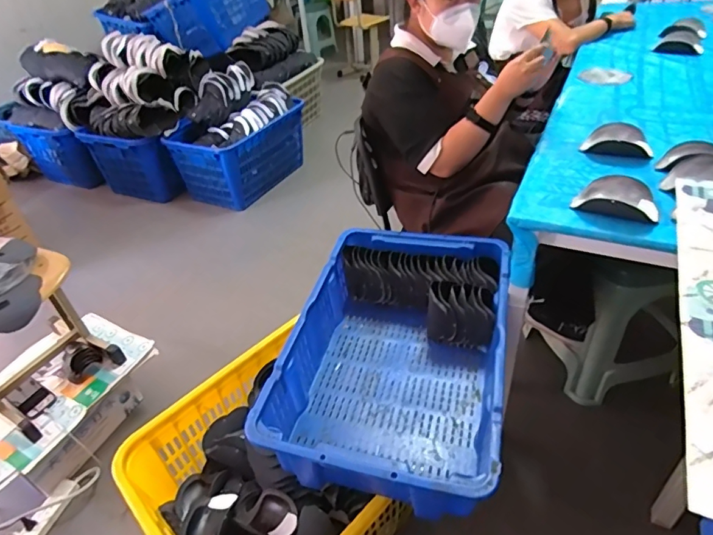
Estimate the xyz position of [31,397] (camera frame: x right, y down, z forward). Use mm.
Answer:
(-996, 399, 1391)

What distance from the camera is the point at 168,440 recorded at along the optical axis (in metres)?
1.080

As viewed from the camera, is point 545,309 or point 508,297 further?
point 545,309

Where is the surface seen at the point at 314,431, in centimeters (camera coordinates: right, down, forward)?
(-9.0, 34.7, 99.0)

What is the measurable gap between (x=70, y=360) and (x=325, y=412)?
853mm

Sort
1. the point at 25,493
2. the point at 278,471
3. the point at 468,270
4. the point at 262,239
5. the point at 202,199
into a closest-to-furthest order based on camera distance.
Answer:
the point at 278,471
the point at 468,270
the point at 25,493
the point at 262,239
the point at 202,199

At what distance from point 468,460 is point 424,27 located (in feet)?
3.427

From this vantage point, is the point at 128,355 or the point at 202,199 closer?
the point at 128,355

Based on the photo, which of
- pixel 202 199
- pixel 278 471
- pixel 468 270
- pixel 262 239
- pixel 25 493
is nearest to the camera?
pixel 278 471

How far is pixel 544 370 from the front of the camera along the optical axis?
1.583m

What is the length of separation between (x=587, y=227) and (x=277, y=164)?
206.4 cm

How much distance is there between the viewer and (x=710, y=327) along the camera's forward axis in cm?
44.7

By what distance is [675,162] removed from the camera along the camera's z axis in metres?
0.977

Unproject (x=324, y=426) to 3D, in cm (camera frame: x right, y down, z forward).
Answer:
(-7.0, 33.8, 99.7)

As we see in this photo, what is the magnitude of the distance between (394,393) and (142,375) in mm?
1022

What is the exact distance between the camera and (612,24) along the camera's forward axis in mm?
1853

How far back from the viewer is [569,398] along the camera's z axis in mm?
1489

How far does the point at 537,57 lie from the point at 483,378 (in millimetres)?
733

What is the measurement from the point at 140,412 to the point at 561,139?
4.992 ft

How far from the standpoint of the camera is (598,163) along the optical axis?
41.09 inches

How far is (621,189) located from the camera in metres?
0.908

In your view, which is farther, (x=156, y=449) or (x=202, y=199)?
(x=202, y=199)

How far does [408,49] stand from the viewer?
4.019 feet
